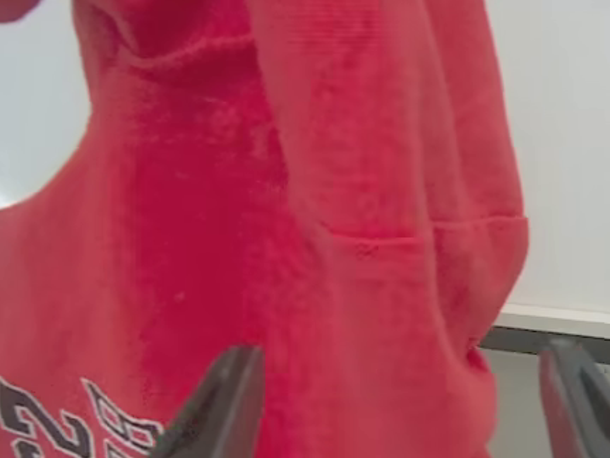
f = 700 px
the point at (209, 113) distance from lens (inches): 6.0
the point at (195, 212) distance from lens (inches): 6.1
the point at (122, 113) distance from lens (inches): 6.3
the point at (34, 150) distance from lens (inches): 37.6
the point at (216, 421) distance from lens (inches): 3.9
